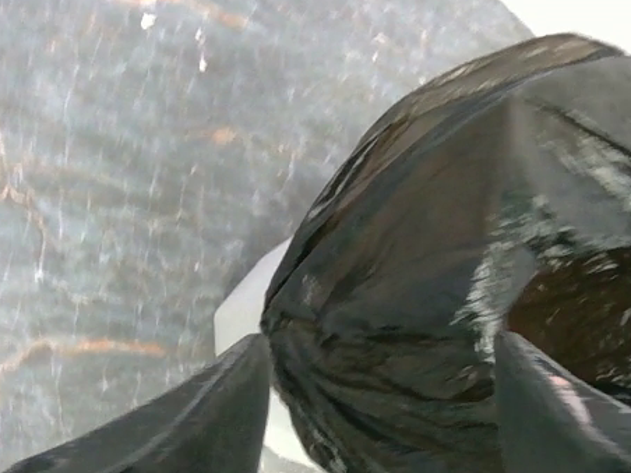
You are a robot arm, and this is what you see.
(1) Can you tell me the distance from the gripper's fingers to the trash bag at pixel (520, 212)?
[A] 109 mm [B] 76 mm
Solution: B
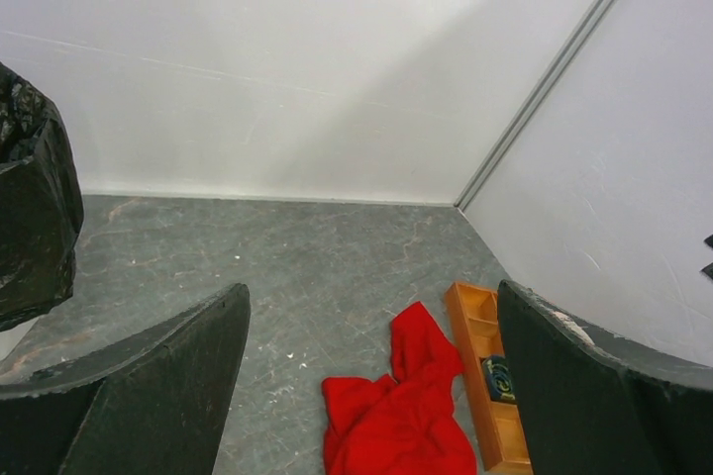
(2) Can you tell me the distance from the gripper's fingers to the trash bag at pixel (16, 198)?
[A] 355 mm [B] 192 mm
Solution: A
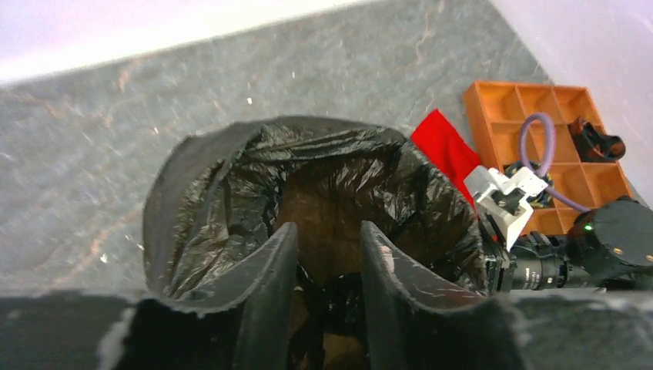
(3) Can you tell me the distance from the gripper's fingers to the trash bag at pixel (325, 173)?
[A] 306 mm [B] 154 mm
Solution: B
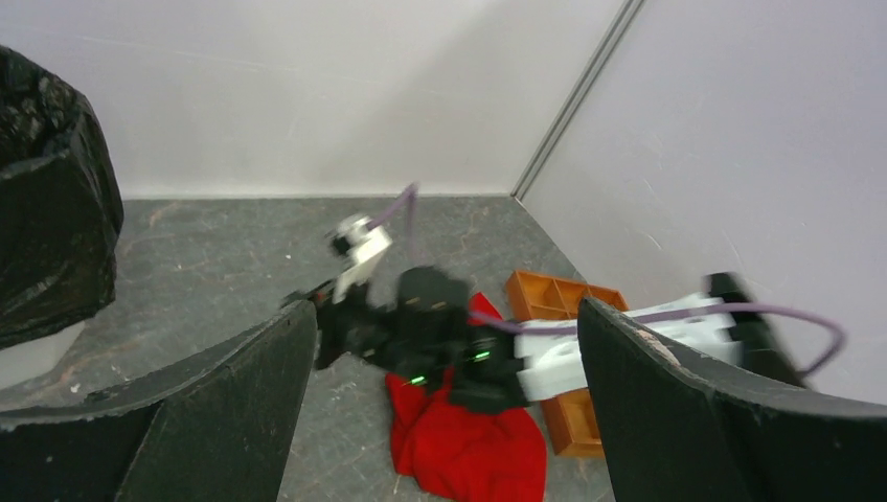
(4) Can you tell me the distance from the gripper's fingers to the trash bag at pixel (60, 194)?
[A] 1777 mm [B] 375 mm [C] 172 mm [D] 816 mm
Solution: B
